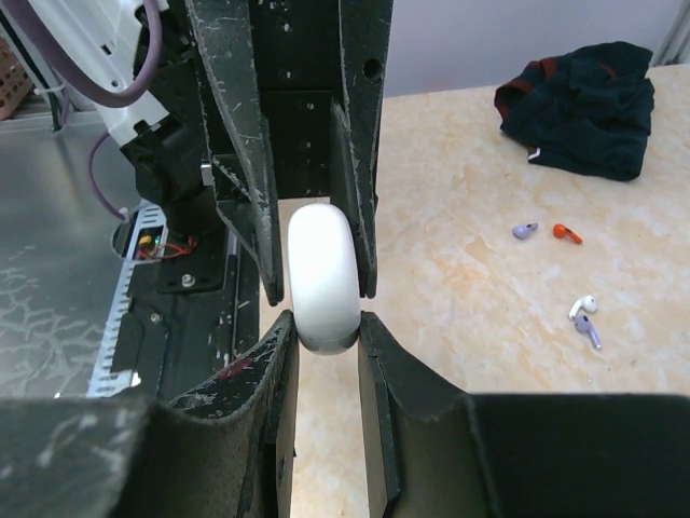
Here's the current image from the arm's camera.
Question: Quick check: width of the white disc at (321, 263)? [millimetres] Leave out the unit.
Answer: 19

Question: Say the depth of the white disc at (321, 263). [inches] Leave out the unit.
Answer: 5

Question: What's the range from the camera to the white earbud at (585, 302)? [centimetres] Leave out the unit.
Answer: 40

